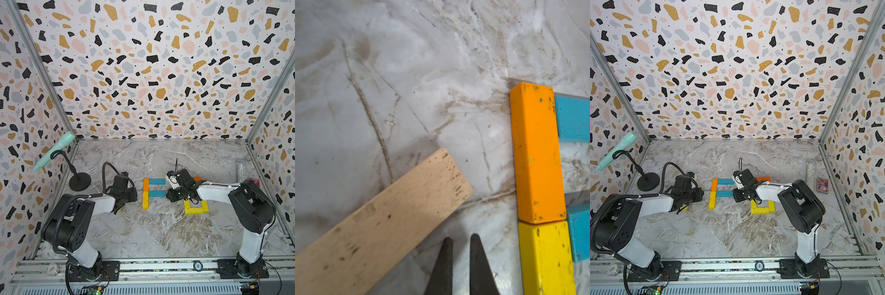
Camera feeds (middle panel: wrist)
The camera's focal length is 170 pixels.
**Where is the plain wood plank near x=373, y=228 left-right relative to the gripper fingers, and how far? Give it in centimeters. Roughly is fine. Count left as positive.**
4

